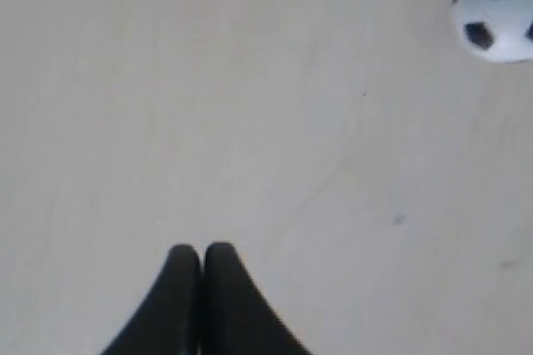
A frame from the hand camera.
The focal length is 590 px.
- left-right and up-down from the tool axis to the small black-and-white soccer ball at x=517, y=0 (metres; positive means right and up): [0.089, 0.047]
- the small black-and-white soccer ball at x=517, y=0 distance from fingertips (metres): 0.123
